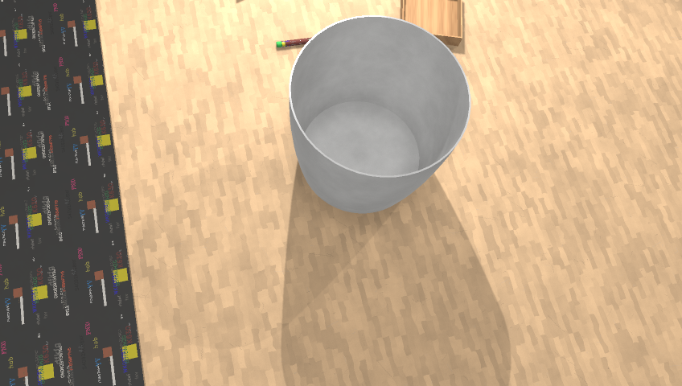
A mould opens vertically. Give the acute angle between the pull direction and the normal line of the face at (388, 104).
Roughly 79 degrees.
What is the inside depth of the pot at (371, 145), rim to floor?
Roughly 187 millimetres.
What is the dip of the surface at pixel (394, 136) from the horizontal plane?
Roughly 0 degrees.
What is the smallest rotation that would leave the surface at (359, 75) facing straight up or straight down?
Roughly 83 degrees.
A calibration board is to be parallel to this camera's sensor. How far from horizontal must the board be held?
Roughly 21 degrees.
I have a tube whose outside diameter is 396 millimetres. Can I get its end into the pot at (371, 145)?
No.
